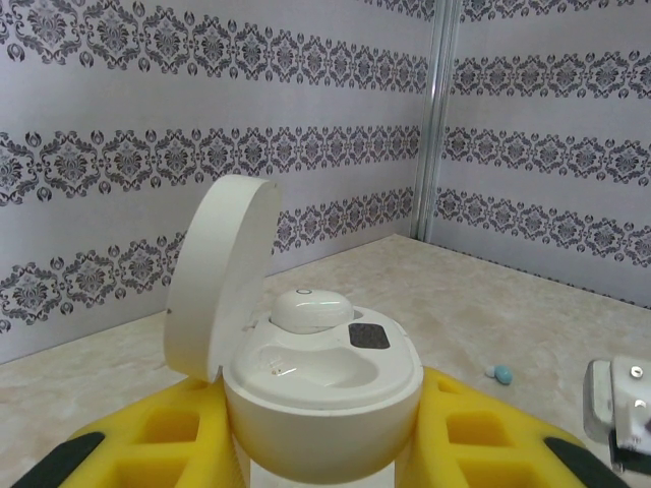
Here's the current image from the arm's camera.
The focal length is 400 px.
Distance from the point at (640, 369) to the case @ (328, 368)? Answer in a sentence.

The segment joining the case @ (328, 368) and the point at (640, 369) has a length of 226 millimeters.

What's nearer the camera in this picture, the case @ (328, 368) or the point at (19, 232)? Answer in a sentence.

Depth-wise, of the case @ (328, 368) and the point at (19, 232), the nearer is the case @ (328, 368).

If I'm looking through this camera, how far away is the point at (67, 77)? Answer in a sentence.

The distance between the camera and the point at (67, 77) comes out to 403 millimeters.

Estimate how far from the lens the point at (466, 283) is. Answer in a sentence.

The estimated depth of the point at (466, 283) from the camera is 672 millimeters.

